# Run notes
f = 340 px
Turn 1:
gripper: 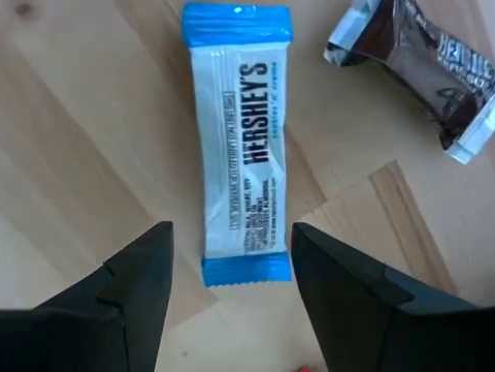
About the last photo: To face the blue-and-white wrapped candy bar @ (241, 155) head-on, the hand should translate 1mm left and 28mm up.
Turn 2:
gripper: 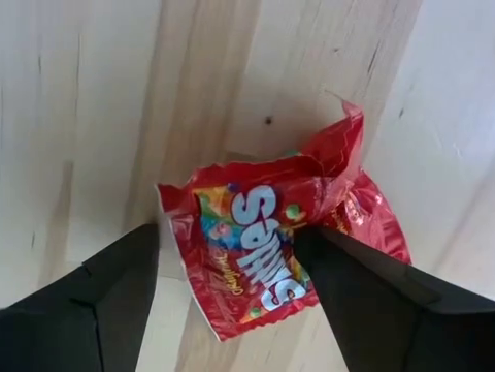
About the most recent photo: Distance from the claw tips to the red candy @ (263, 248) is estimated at 17mm.
